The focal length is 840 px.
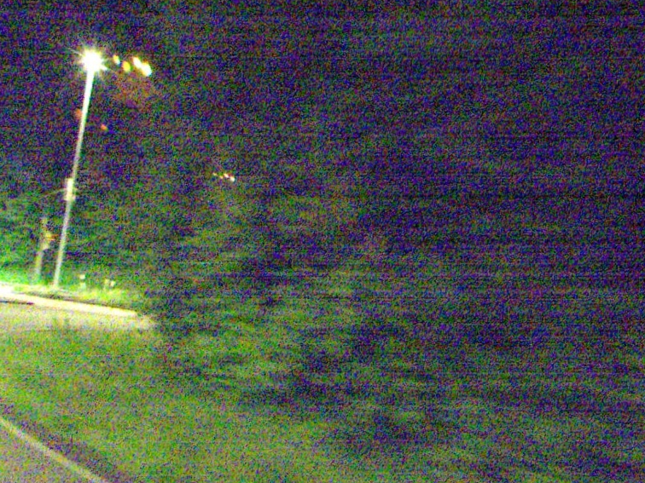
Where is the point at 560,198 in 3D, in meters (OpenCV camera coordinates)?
(2.83, -0.50, 9.78)

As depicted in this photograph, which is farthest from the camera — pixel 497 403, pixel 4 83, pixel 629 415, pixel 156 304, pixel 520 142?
pixel 4 83

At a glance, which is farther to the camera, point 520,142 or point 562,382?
point 520,142

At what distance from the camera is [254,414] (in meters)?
12.3

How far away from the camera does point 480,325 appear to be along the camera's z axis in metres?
9.26

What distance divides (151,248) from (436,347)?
7.94 m

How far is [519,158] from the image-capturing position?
11059 mm

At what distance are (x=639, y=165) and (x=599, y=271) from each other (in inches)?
46.8

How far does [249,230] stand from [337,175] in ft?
5.04

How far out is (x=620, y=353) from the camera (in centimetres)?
799

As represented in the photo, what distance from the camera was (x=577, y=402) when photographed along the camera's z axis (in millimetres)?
7957

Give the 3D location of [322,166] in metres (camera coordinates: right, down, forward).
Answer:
(0.04, -0.90, 10.92)

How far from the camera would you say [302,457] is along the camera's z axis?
33.2 ft

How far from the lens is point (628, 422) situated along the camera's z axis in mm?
7513

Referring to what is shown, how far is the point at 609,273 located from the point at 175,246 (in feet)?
31.5

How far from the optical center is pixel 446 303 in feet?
29.2

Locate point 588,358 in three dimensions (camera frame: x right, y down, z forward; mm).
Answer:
(2761, 1161, 8424)

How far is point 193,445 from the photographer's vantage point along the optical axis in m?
8.47

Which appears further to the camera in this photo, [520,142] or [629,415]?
[520,142]

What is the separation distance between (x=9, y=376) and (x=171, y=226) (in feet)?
19.6

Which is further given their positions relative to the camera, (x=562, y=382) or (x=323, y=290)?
(x=323, y=290)

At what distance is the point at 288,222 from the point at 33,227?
4739cm

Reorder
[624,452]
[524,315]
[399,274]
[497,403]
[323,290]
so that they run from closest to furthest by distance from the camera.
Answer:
[624,452], [497,403], [524,315], [399,274], [323,290]
